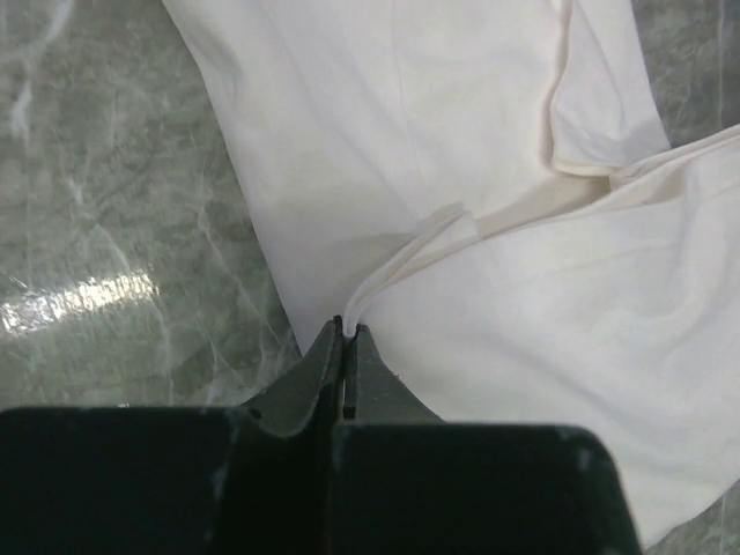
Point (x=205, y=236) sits 19.0 centimetres from the camera.
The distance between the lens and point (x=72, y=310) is 17.3 centimetres.
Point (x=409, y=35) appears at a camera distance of 21.7 centimetres.
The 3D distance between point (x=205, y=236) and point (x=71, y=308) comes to 5.7 centimetres.
